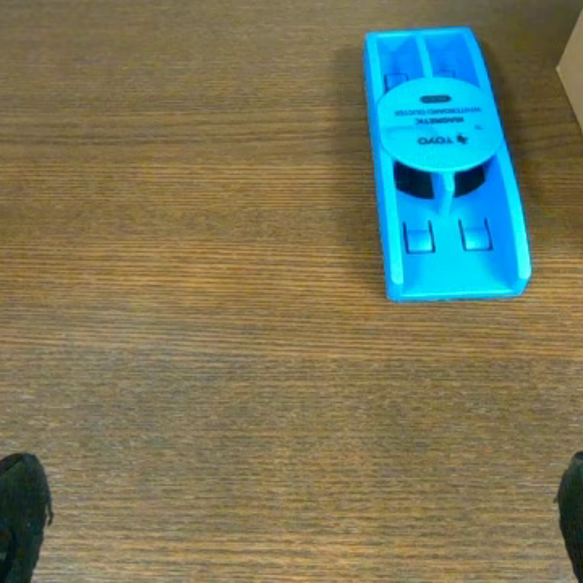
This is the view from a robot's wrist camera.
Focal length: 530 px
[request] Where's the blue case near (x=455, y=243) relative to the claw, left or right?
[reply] I'd say right.
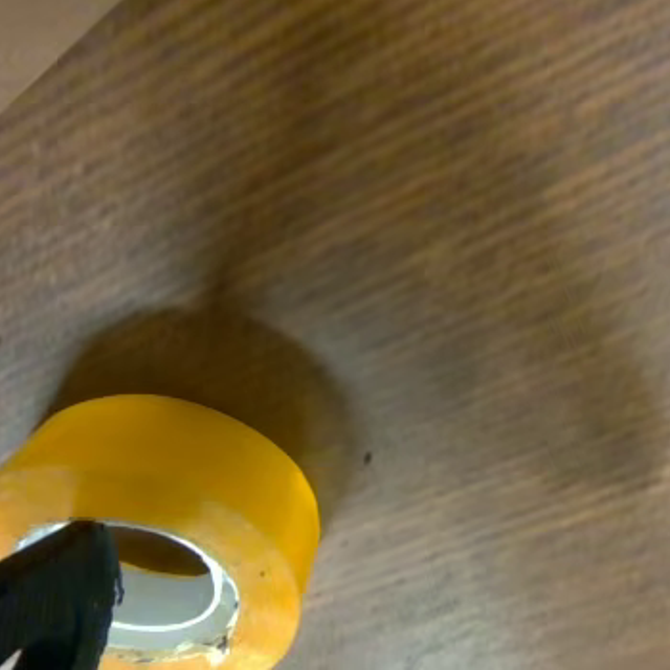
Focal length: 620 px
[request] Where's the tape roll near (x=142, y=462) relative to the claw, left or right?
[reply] I'd say left.
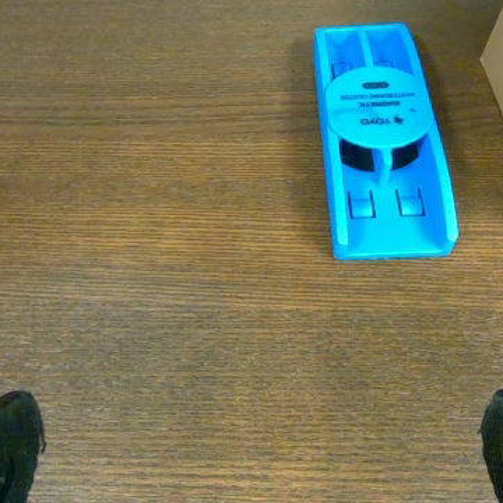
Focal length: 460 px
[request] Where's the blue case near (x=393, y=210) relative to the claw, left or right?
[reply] I'd say right.
